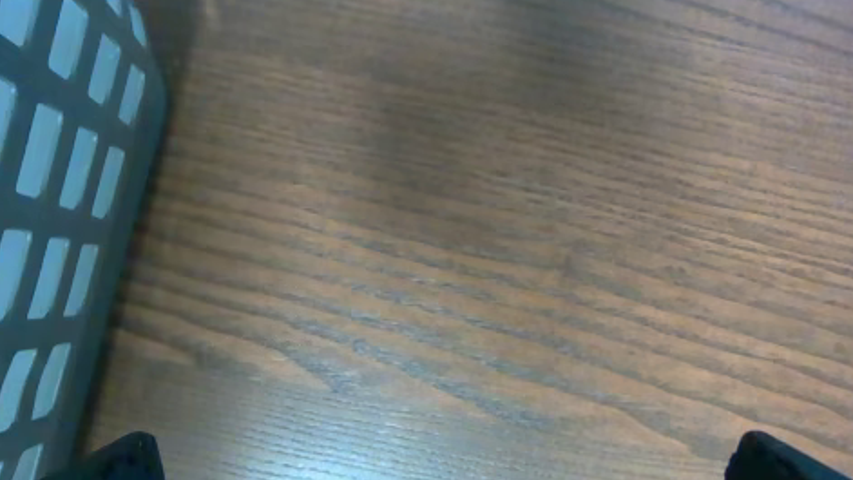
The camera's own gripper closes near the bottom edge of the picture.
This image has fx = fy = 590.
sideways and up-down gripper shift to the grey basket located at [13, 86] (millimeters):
left: 109 and up: 46
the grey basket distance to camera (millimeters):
149
